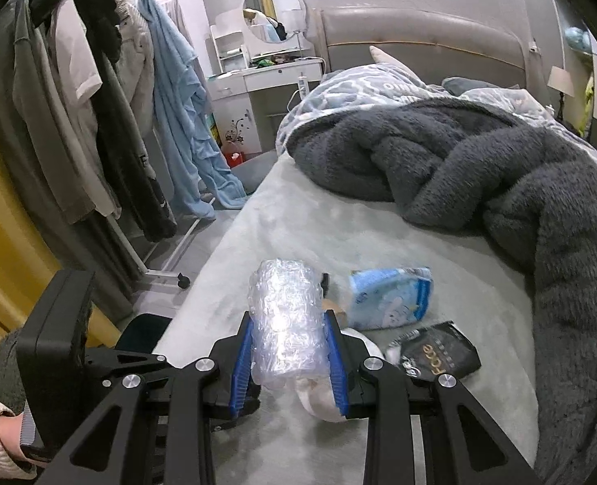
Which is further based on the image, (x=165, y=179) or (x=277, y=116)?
(x=277, y=116)

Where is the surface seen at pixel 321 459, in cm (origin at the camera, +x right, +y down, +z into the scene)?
(1.8, 15.4, 12.8)

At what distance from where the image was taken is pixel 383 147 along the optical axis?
29.5 centimetres

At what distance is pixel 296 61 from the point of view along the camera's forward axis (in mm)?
1285

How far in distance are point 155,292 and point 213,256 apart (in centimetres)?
75.4

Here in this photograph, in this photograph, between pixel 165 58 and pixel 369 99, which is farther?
pixel 165 58

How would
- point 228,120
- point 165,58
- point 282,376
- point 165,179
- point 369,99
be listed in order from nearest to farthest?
1. point 282,376
2. point 369,99
3. point 165,58
4. point 165,179
5. point 228,120

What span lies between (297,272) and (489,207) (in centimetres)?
25.6

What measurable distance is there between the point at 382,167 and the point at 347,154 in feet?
0.173

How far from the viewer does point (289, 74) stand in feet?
4.140

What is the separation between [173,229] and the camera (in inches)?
26.59

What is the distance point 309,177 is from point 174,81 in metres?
0.821

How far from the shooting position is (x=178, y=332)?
0.243m

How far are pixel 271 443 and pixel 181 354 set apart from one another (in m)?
0.129

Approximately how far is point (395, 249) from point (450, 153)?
15.2 cm

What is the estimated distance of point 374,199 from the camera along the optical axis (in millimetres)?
364

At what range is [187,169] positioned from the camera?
1.052 metres

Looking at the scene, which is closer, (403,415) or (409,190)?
(403,415)

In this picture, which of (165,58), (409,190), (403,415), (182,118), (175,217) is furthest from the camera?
(175,217)

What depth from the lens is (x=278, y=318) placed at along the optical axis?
0.350 feet

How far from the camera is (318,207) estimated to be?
0.371 meters

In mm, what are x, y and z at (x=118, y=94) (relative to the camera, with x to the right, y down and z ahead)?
(-493, -420, 466)

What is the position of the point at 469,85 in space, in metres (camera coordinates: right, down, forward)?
(1.015, -0.931, 0.994)
